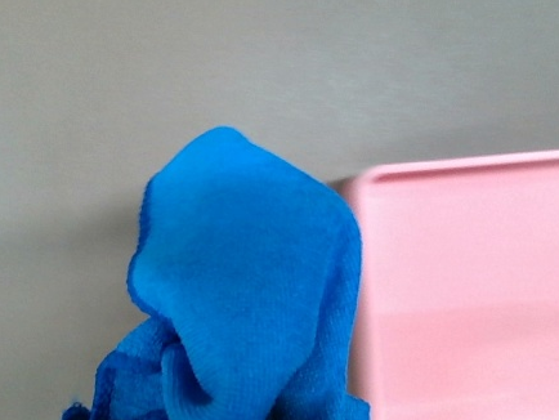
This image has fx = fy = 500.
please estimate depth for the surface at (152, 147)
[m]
Around 0.346 m.

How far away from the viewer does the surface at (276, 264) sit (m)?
Somewhere near 0.135 m.

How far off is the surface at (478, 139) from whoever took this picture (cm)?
Around 35.1 cm.

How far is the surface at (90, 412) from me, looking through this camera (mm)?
It's 151 mm away.

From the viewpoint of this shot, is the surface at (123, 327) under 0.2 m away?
No.

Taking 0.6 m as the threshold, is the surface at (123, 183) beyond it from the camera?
No.

